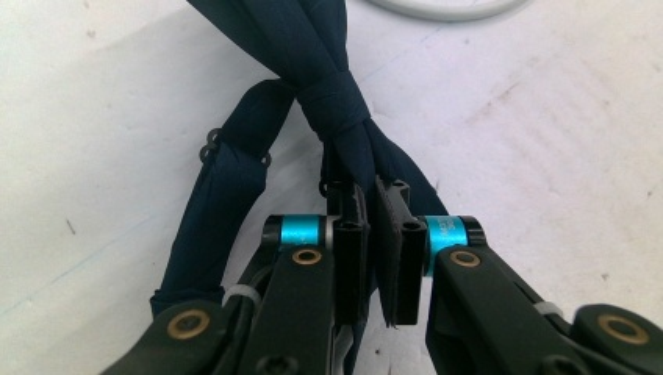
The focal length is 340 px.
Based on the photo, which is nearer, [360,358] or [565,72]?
[360,358]

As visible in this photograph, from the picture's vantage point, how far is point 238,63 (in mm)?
129

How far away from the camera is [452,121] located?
0.14 meters

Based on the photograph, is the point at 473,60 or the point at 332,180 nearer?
the point at 332,180

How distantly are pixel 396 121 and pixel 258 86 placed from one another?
0.06 metres

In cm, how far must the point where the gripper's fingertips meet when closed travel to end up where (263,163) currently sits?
3.8

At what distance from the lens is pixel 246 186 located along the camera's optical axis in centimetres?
9.7

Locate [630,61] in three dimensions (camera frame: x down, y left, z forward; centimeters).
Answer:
(-5.7, -13.6, 15.3)

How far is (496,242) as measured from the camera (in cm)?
12.8

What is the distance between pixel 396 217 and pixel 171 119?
0.295 ft

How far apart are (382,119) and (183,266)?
87 mm

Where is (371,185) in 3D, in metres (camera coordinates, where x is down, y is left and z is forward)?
(-0.001, -0.011, 0.095)

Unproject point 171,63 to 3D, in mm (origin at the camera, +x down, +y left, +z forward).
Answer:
(-46, 60, 126)

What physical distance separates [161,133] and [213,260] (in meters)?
0.06

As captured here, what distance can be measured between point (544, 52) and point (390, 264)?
13.1cm

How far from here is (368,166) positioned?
95 millimetres

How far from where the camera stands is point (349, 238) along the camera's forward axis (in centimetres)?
7.7

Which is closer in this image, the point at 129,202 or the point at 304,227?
the point at 304,227

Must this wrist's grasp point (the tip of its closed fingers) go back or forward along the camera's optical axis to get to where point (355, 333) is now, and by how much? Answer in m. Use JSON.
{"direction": "back", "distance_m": 0.018}

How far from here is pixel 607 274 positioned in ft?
0.43

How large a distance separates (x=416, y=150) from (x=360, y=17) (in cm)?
6.1

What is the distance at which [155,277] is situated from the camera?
111 millimetres

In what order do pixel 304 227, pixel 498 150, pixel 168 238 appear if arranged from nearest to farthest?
pixel 304 227
pixel 168 238
pixel 498 150

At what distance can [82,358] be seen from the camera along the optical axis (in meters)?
0.10

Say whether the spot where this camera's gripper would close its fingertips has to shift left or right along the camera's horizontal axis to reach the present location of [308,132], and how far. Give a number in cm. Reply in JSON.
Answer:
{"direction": "left", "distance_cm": 1.8}

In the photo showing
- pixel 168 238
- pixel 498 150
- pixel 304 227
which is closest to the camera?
pixel 304 227

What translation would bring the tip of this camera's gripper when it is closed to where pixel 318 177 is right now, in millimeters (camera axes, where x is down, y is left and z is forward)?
(-11, 15, 11)
